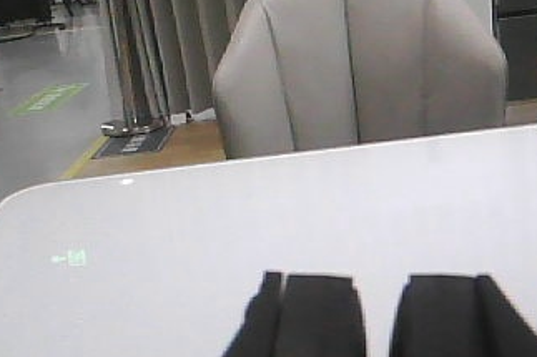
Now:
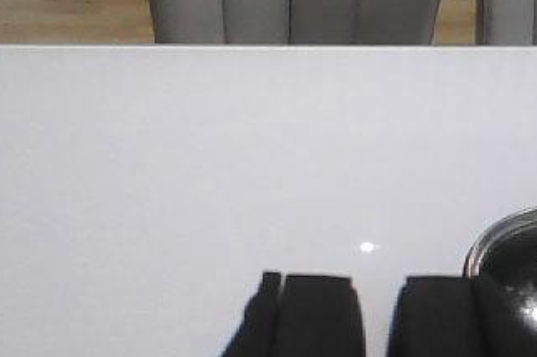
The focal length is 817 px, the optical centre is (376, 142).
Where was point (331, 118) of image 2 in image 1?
[407, 198]
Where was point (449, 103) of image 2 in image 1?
[528, 172]
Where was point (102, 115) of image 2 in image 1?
[177, 223]
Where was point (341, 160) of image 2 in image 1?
[422, 231]
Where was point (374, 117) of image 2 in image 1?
[452, 192]
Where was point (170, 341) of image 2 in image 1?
out of view
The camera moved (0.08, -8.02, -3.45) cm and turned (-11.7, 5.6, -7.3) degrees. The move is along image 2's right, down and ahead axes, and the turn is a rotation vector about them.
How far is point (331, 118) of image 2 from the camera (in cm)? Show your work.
Same point in image 1: (407, 198)
Lens distortion: small
Without the rotation = (407, 198) rotated by (11.7, -5.6, 7.3) degrees = (330, 29)
Parallax in y = 29 − 118 = -89 px
Pixels from centre = 29 − 142 = -113 px
Depth = (focal length × move down − pixels from centre × move ahead) ÷ parallax = (817 × (-8.02) − (-113) × (-3.45)) ÷ (-89) = (-6552.34 − 389.85) ÷ (-89) = -6942.19 ÷ (-89) = 78.0 cm
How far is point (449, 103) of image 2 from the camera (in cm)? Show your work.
Same point in image 1: (528, 172)
Lens distortion: small
Without the rotation = (528, 172) rotated by (11.7, -5.6, 7.3) degrees = (453, 19)
Parallax in y = 19 − 103 = -84 px
Pixels from centre = 19 − 142 = -123 px
Depth = (focal length × move down − pixels from centre × move ahead) ÷ parallax = (817 × (-8.02) − (-123) × (-3.45)) ÷ (-84) = (-6552.34 − 424.35) ÷ (-84) = -6976.69 ÷ (-84) = 83.1 cm
